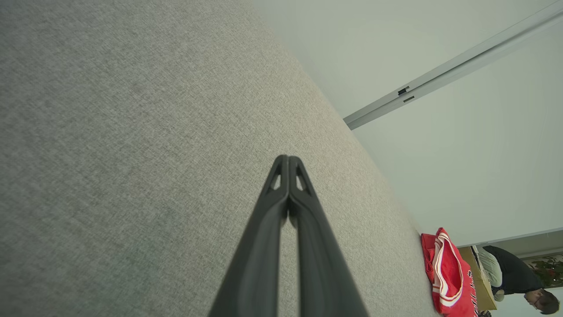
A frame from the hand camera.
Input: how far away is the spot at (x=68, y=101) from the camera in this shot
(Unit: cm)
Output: 11.6 centimetres
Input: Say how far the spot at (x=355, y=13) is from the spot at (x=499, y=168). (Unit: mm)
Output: 757 millimetres
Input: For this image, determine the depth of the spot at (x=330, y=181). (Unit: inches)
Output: 11.3 inches
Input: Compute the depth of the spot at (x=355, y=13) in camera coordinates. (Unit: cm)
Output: 56.2 centimetres
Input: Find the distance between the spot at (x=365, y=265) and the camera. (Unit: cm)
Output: 27.1 centimetres
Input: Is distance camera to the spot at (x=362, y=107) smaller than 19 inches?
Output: nope
